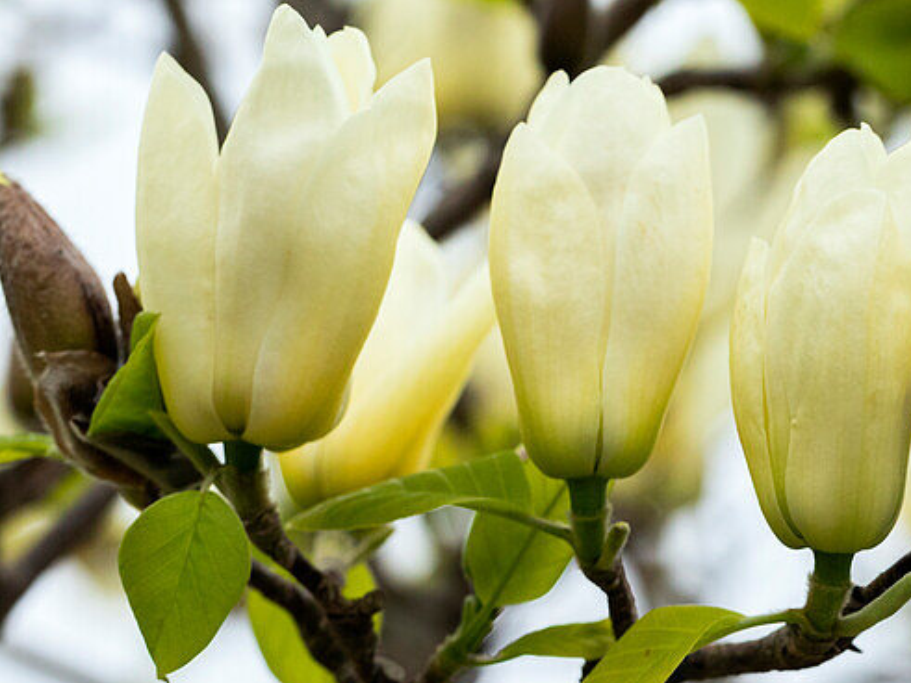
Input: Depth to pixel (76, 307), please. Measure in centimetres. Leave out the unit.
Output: 46.9
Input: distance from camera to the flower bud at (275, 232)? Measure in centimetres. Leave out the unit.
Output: 45.9
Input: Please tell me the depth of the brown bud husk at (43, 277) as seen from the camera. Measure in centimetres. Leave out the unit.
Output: 46.8
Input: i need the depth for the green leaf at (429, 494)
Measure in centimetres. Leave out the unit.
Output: 47.6
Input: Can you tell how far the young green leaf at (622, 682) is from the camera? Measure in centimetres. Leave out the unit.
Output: 45.8
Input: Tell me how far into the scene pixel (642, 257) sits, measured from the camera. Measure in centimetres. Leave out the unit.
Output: 46.7
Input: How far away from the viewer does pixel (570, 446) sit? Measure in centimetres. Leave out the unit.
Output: 47.0
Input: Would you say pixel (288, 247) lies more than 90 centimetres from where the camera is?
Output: Nope
